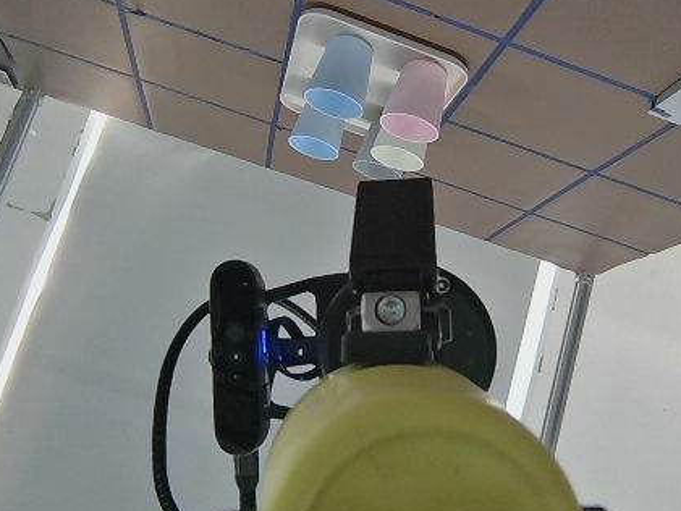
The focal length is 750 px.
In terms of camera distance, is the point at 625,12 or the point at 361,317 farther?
the point at 625,12

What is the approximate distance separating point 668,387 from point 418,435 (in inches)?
107.32

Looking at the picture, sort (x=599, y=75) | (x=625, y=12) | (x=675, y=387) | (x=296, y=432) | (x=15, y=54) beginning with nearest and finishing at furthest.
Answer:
(x=296, y=432)
(x=625, y=12)
(x=599, y=75)
(x=15, y=54)
(x=675, y=387)

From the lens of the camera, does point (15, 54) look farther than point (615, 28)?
Yes

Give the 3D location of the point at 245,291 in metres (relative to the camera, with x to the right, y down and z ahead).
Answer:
(-0.044, 0.017, 0.346)

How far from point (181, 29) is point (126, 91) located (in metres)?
0.33

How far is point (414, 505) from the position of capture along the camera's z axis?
0.14 meters

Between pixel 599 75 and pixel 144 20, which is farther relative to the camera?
pixel 144 20

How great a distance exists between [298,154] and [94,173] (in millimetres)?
1178

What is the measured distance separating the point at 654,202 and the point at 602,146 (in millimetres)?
192

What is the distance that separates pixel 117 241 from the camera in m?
2.33

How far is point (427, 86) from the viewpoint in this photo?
3.033ft

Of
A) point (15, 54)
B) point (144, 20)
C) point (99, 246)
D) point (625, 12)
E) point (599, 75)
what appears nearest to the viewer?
point (625, 12)

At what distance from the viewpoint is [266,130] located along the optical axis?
133.1cm

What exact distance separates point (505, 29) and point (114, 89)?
78.5cm

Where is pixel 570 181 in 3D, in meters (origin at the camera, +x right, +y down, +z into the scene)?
(0.356, -0.114, 1.161)

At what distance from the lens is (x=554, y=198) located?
4.080 ft

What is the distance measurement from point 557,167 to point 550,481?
104.6 centimetres

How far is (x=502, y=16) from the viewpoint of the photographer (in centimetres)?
81.2

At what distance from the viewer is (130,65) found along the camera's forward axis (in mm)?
1228

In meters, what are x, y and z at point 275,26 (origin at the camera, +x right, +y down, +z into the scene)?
(-0.083, -0.293, 0.972)

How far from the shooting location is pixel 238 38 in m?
1.03

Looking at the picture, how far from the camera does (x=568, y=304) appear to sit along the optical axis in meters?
1.66
